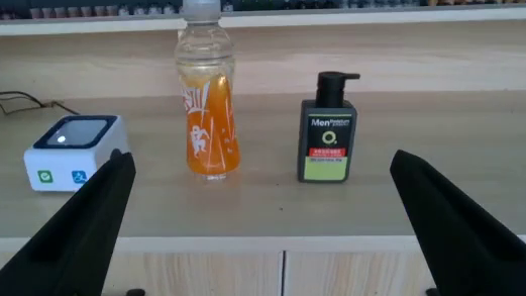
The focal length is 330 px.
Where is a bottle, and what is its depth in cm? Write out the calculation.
Position in the image: (328, 113)
Edges: (323, 182), (332, 72)
Apparent span = √((332 - 323)² + (182 - 72)²) = 110 px
Actual span ≈ 12.2 cm
Distance from the camera = focal length · actual span / apparent span = 330 · 12.2 / 110 = 36.6 cm
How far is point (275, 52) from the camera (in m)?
0.690
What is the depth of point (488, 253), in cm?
7.7
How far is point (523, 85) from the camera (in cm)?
70.8
